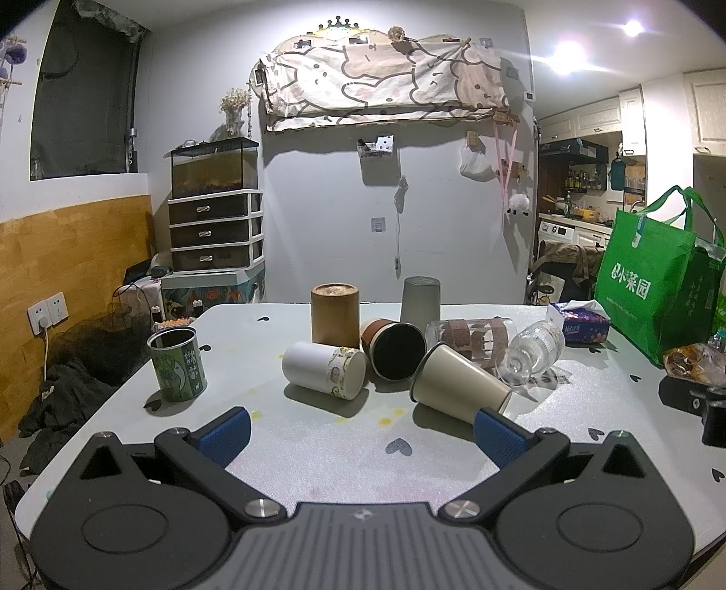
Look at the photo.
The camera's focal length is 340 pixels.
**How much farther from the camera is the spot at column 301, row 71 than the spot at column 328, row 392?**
Approx. 582 mm.

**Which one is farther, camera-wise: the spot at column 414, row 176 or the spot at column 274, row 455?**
The spot at column 414, row 176.

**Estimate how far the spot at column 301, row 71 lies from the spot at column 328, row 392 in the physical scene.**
Approx. 1222 mm.

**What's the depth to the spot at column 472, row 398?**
Approx. 341 mm.

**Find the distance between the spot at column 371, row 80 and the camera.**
Approx. 999 mm.

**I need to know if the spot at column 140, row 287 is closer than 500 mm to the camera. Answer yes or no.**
No.

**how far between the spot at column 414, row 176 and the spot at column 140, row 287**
Approx. 1089 mm.

